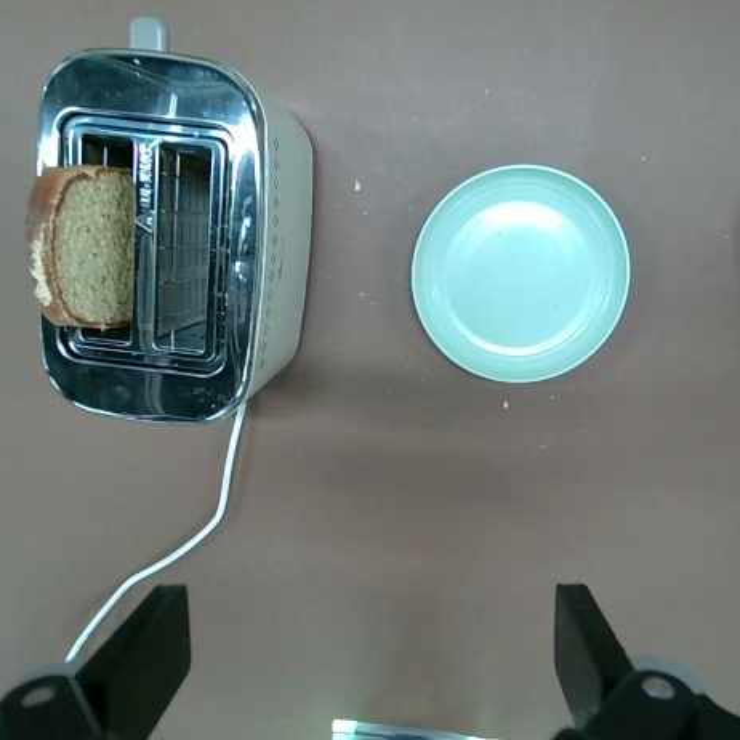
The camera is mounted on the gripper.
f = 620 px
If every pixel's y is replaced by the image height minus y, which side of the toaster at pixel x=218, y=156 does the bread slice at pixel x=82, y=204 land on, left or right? left
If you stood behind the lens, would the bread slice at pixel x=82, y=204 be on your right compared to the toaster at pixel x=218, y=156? no
